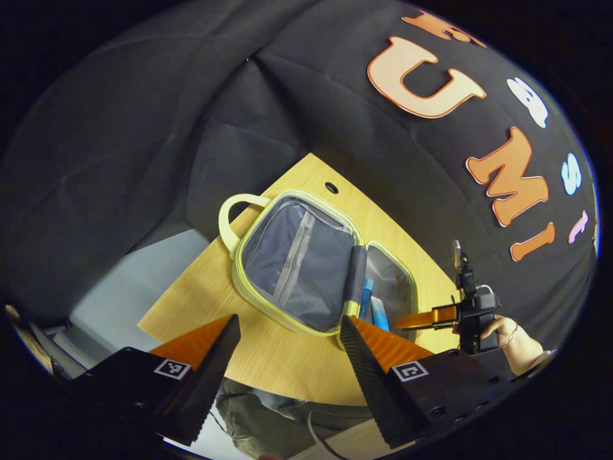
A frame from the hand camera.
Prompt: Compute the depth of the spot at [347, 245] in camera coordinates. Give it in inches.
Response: The spot at [347, 245] sits about 18 inches away.

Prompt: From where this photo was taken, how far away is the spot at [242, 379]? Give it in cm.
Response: Looks like 22 centimetres.

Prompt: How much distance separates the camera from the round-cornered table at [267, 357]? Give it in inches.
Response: Around 10 inches.

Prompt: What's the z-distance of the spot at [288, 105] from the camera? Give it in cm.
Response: 59 centimetres.

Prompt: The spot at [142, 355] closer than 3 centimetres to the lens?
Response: no

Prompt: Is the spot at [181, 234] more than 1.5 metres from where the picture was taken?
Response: no

